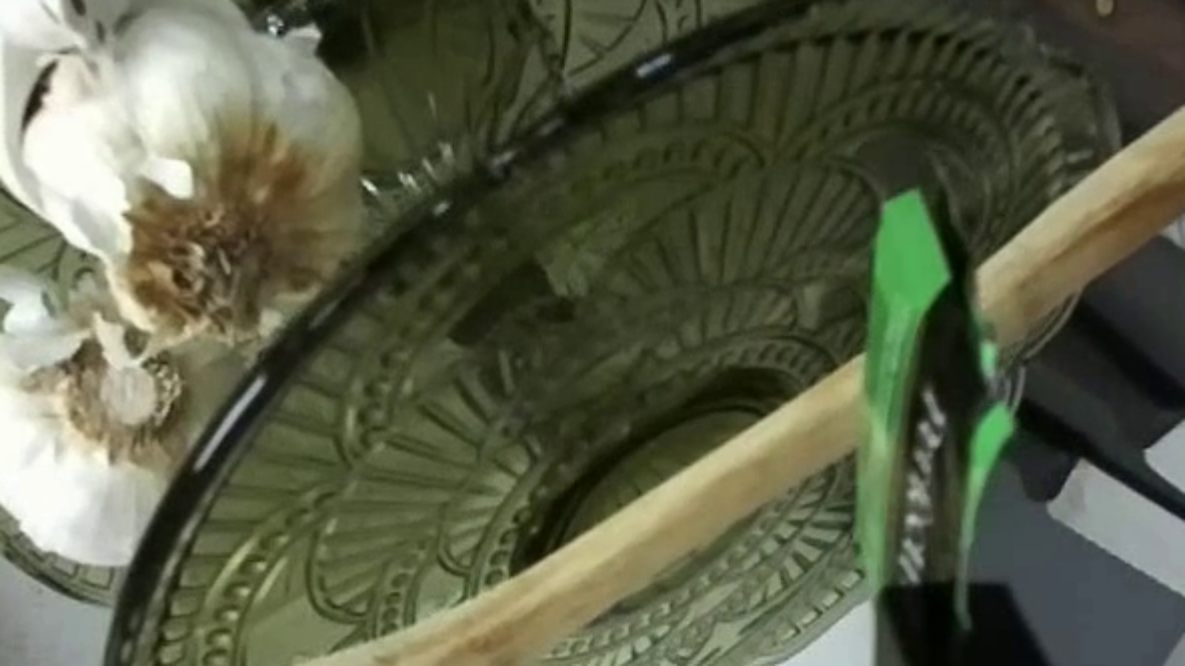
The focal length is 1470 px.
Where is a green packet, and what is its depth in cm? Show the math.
Location: (941, 425)
Edges: (926, 582), (950, 227)
Size in pixels = sqrt((950 - 926)^2 + (582 - 227)^2) = 356 px
Actual size: about 3.8 cm
Depth = focal length * actual size / size in pixels = 1470 * 3.8 / 356 = 15.7 cm
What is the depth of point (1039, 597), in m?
0.66
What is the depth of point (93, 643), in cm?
54.4
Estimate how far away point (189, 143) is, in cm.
21.7
